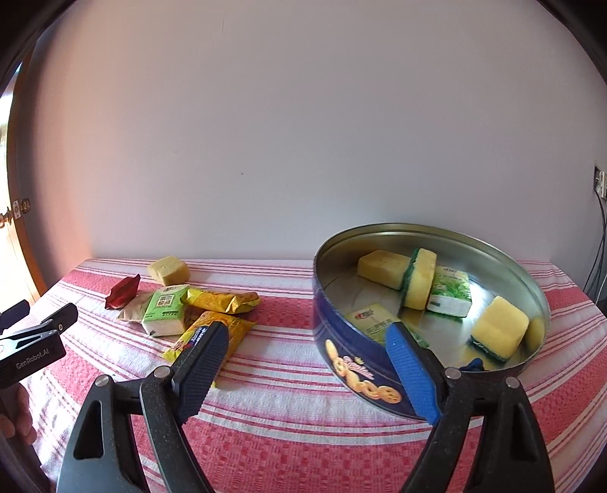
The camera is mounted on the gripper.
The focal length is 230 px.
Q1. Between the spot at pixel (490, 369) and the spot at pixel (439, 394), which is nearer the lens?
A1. the spot at pixel (439, 394)

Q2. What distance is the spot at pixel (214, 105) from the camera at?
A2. 10.6 in

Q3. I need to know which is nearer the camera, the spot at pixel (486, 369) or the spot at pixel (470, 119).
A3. the spot at pixel (486, 369)

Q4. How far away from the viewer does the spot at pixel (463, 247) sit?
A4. 11.2 in

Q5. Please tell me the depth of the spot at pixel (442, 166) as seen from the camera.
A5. 11.2 in

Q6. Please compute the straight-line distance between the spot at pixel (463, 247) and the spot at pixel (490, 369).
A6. 7.5 in

